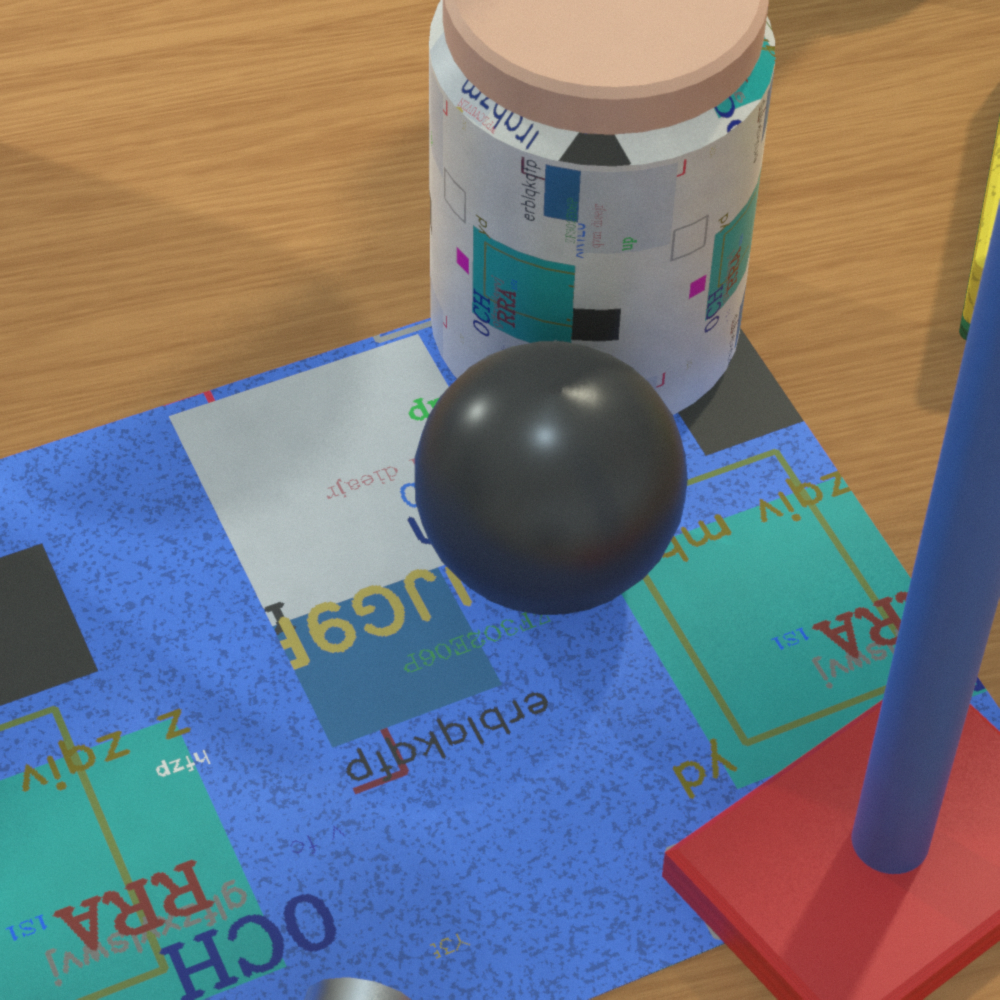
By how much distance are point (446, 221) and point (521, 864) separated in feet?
0.53

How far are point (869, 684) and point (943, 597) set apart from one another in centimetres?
13.5

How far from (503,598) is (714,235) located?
103 mm

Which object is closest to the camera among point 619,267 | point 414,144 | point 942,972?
point 942,972

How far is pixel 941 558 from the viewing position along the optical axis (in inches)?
20.30

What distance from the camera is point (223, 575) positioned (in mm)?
673

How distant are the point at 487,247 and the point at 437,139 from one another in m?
0.03

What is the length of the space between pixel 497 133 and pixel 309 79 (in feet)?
0.57

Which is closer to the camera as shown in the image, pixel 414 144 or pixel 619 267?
pixel 619 267

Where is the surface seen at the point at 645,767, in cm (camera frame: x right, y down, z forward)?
(3.5, 6.4, 64.0)

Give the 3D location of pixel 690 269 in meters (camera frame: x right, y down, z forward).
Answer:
(0.047, -0.057, 0.657)

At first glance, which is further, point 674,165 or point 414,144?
point 414,144

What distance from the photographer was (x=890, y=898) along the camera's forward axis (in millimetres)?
602

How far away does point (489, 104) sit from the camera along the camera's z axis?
0.62 metres

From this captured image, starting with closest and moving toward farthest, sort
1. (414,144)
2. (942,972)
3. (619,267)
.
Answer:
(942,972), (619,267), (414,144)

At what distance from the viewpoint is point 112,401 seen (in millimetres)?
708

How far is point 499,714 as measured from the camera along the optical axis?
649 mm

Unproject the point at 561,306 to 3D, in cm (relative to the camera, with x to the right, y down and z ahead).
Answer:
(1.5, -4.8, 65.9)

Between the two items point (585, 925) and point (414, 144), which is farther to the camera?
point (414, 144)

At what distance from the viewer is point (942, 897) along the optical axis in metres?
0.60

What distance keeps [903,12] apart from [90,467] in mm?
290

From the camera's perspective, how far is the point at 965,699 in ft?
1.82

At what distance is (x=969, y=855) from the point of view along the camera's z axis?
2.000 ft
